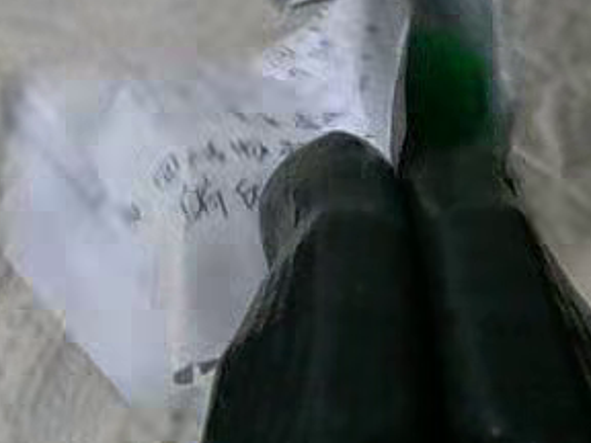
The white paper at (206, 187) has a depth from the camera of 4.6 in.
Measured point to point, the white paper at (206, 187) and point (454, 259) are 2.1 in apart.
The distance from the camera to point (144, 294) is 4.6 in.
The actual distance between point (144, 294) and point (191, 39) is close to 25.8 in.
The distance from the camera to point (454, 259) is 2.8 in.
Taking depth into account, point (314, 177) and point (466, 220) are 0.8 in apart.
